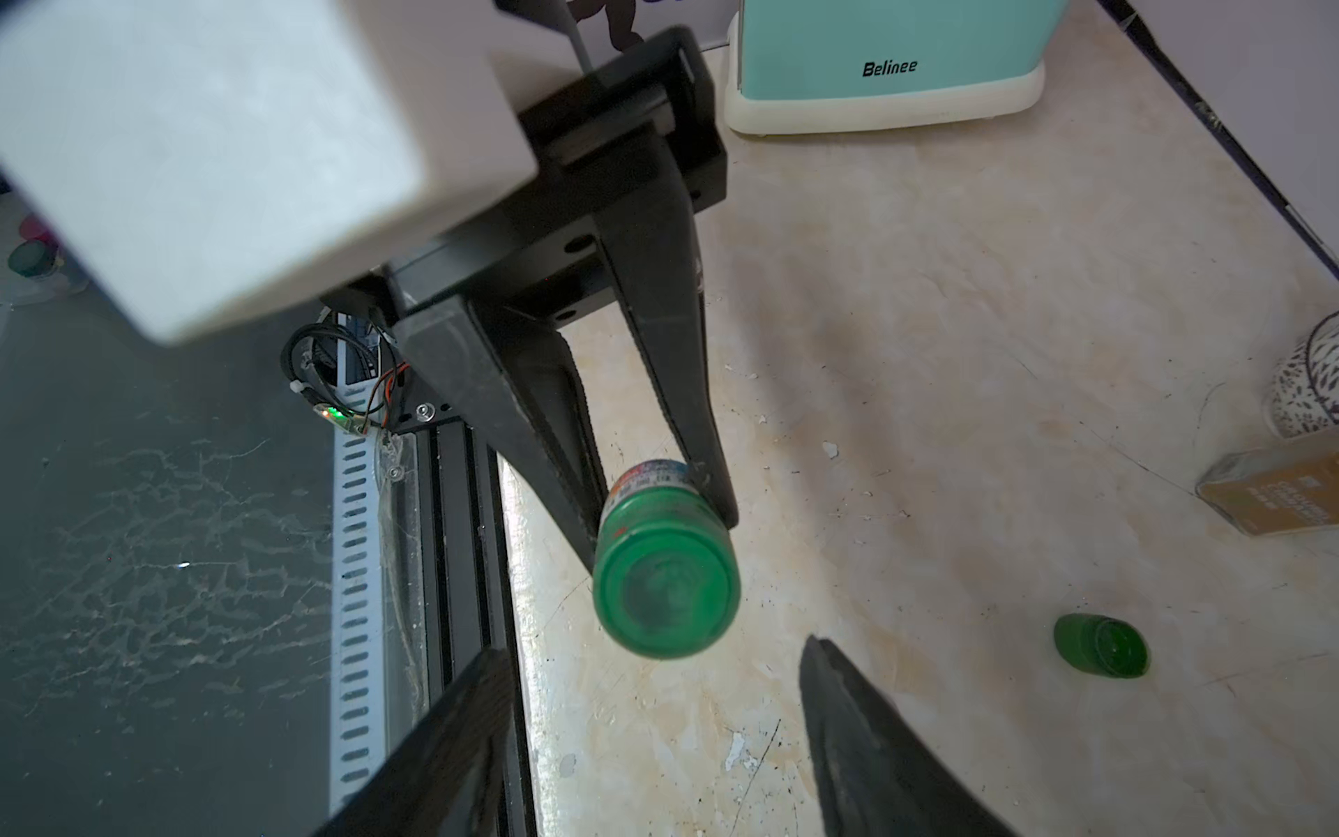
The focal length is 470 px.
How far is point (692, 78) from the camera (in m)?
0.099
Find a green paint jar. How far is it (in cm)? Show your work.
Position in the image: (667, 570)
Opposite edges: (595, 559), (735, 559)
Span in pixels = 735 - 595 = 140 px
Actual span ≈ 3.0 cm
Distance = focal length * actual span / span in pixels = 470 * 3.0 / 140 = 10.1 cm
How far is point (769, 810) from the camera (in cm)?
29.2
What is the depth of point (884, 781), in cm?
6.7
